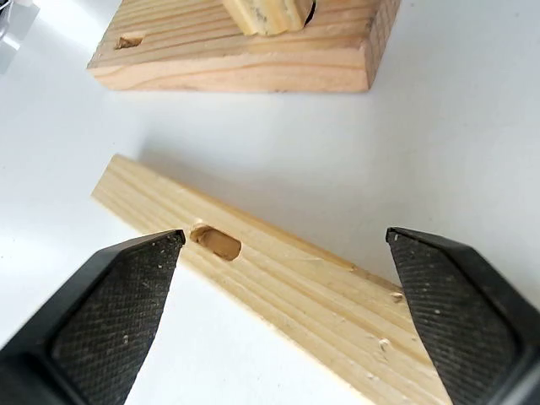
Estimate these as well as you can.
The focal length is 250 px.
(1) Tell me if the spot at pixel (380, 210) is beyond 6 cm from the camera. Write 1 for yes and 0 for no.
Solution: 1
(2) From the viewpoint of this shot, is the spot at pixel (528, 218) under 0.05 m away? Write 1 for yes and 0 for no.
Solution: 0
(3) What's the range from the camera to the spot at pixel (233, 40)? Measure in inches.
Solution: 6.3 in
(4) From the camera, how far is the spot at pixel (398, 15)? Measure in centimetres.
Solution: 15.3 cm
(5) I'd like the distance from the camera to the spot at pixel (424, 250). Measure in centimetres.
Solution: 7.5 cm
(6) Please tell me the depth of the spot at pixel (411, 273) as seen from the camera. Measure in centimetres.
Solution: 8.2 cm
